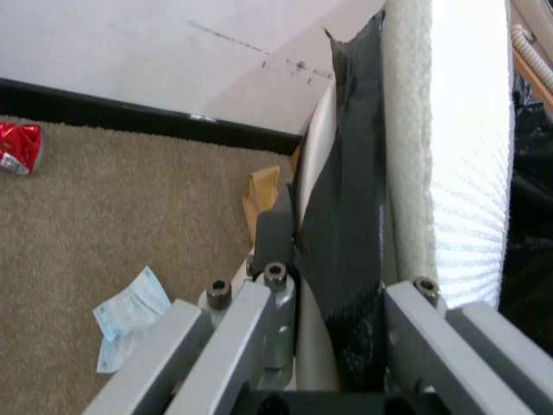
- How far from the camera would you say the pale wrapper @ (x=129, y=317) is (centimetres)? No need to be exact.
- About 42 cm.
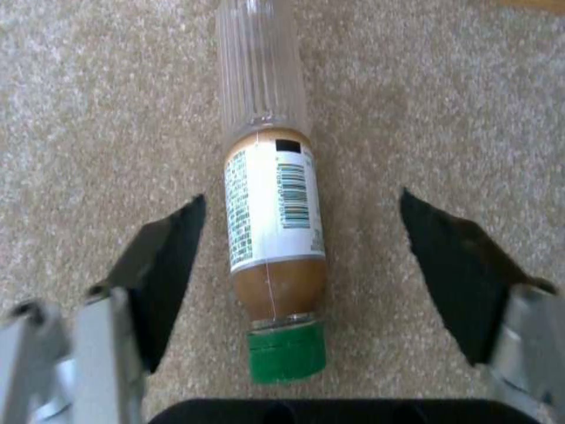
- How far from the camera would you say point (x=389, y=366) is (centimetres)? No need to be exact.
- About 17 cm.
